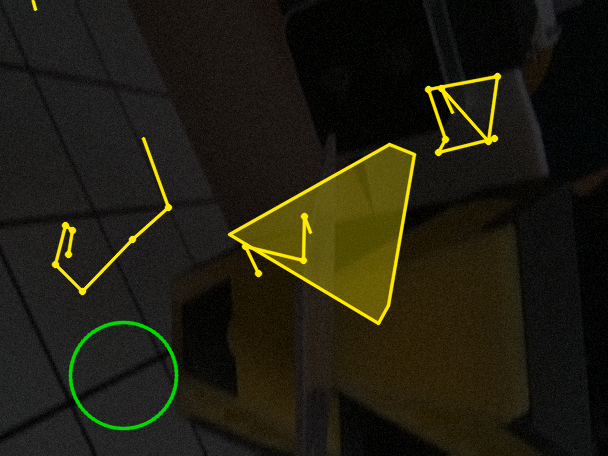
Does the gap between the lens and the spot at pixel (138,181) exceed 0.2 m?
yes
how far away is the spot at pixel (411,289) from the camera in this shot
0.126 m
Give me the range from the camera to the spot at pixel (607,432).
0.177 m
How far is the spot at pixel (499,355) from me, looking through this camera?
0.125 m
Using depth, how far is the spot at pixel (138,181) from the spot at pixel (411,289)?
0.445 m
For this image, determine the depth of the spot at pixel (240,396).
0.151 m
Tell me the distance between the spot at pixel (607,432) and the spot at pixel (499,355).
0.071 m
